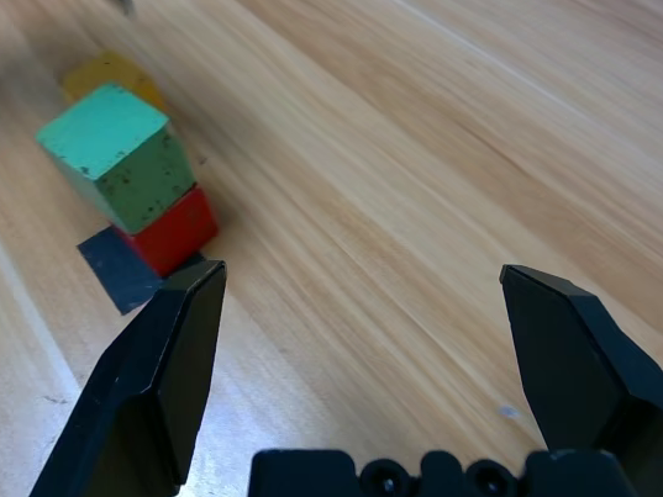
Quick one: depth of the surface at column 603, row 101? 30.0 centimeters.
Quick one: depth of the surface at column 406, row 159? 28.2 centimeters.
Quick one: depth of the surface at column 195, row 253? 25.2 centimeters.
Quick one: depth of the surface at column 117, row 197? 19.1 centimeters.
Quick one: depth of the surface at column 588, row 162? 27.5 centimeters.
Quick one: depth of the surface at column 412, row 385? 21.2 centimeters.
